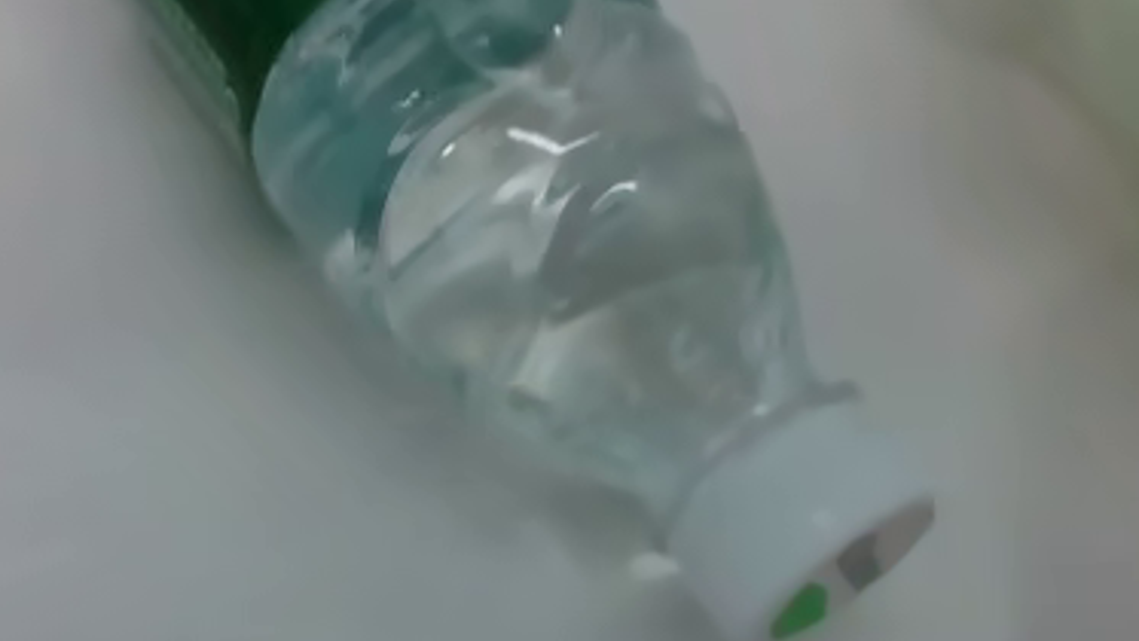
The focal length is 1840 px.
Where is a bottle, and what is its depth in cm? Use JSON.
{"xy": [508, 163], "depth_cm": 23.4}
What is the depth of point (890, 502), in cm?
22.3
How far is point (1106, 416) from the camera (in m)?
0.296
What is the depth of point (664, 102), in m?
0.239
